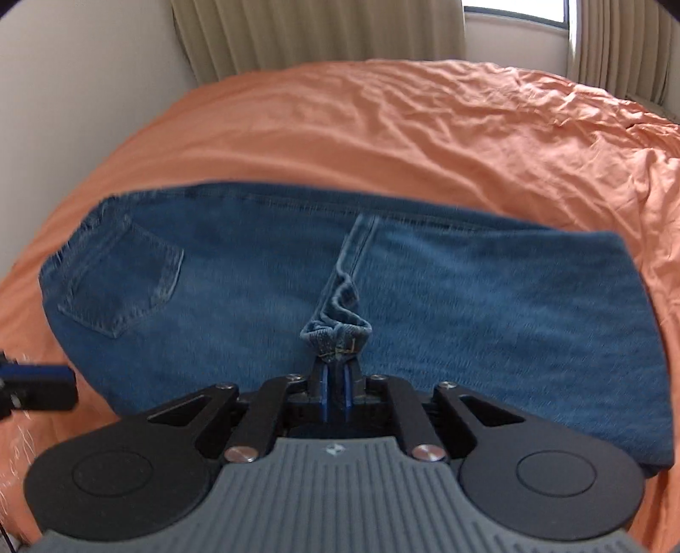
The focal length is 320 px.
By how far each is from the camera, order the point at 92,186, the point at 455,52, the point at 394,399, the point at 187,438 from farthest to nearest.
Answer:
the point at 455,52 > the point at 92,186 > the point at 394,399 > the point at 187,438

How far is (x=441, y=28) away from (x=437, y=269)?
4.416 feet

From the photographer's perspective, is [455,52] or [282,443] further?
[455,52]

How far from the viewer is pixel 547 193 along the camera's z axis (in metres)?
0.30

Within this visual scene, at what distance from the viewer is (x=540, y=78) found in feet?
1.89

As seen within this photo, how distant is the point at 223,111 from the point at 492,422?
0.78 metres

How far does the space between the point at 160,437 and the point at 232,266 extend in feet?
0.58

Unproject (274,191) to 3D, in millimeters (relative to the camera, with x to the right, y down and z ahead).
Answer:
(-54, -81, 257)

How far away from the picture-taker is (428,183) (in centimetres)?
32.8

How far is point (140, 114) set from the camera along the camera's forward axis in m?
1.04

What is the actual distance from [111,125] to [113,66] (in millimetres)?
276

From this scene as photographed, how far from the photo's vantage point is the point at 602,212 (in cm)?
26.4

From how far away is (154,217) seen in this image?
26.6 centimetres

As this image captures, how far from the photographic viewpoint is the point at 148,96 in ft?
3.47

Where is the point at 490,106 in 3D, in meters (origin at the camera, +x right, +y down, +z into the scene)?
(0.282, -0.332, 0.465)

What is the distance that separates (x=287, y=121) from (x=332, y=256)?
428 millimetres

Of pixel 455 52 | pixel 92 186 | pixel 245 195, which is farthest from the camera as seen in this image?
pixel 455 52

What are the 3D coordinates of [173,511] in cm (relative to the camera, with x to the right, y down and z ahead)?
(-2.7, 3.6, 3.6)

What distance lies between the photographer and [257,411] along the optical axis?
0.07 m

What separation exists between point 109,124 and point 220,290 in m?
1.27

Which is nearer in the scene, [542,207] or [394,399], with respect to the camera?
[394,399]

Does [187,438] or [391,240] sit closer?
[187,438]

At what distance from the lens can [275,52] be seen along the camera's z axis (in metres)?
1.17
